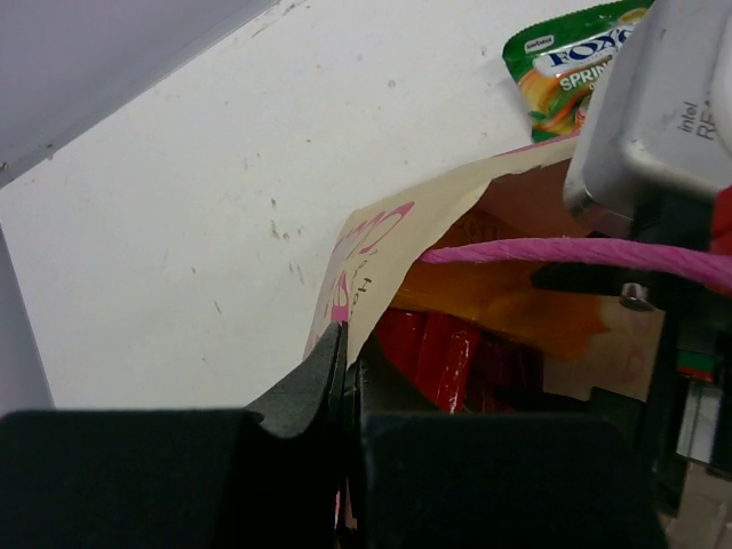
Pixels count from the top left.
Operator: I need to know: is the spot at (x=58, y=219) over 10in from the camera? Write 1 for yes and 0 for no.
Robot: 1
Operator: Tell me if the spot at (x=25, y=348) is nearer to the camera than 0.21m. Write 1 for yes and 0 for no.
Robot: 0
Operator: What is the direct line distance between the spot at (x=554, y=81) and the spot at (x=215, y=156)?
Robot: Approximately 331mm.
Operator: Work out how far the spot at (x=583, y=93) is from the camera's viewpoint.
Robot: Approximately 354mm.
